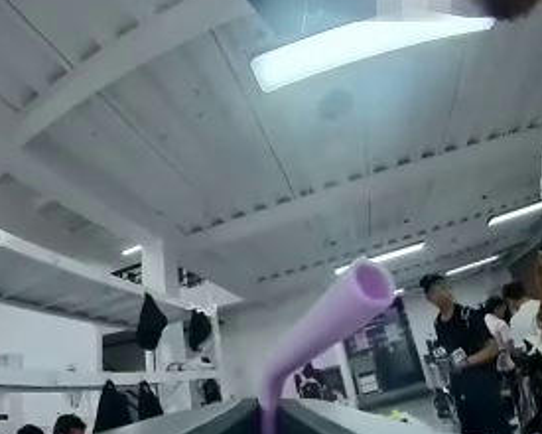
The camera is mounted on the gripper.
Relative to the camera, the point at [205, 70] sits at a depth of 1.54 meters.
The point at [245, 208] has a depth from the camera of 2.87 meters.
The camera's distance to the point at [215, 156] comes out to 2.18 meters.
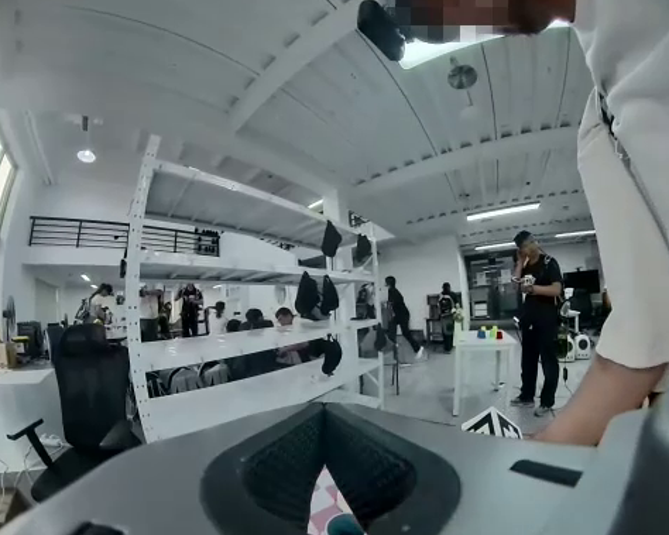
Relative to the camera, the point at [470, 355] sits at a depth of 3.32 meters.
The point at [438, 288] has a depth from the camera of 4.48 meters.
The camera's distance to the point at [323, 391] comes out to 1.25 meters.
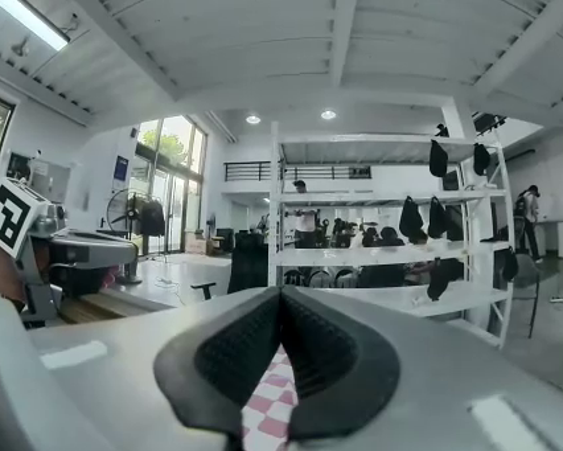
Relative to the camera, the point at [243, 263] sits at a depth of 1.81 meters.
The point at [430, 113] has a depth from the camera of 3.91 meters.
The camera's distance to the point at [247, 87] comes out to 1.77 meters.
